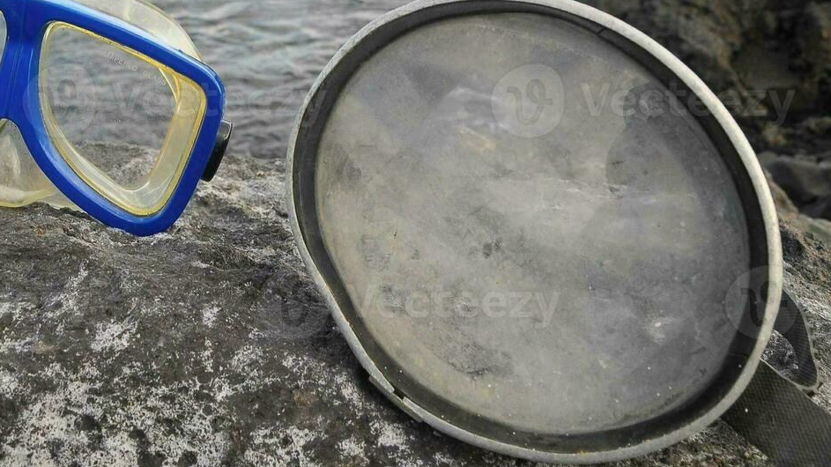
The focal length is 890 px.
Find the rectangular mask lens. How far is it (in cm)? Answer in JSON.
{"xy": [118, 115], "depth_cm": 40.0}
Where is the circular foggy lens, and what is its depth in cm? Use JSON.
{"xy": [532, 225], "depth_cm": 30.8}
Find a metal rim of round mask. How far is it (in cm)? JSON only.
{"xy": [471, 418], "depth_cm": 29.6}
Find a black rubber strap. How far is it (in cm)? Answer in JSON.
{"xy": [808, 431], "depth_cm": 28.5}
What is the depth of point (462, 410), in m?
0.297
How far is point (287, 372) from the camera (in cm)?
32.0
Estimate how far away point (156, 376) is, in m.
0.313
